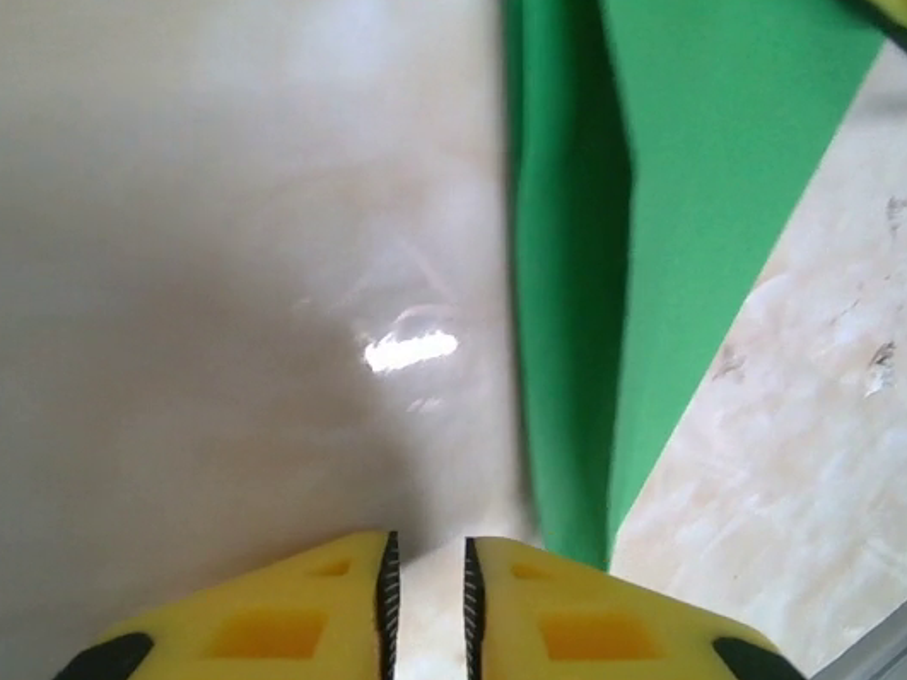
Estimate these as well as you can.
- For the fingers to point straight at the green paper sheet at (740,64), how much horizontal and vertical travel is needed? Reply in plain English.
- 4.7cm right and 6.3cm up to line up with the green paper sheet at (740,64).
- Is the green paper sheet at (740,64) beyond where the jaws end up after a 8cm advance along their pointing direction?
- no
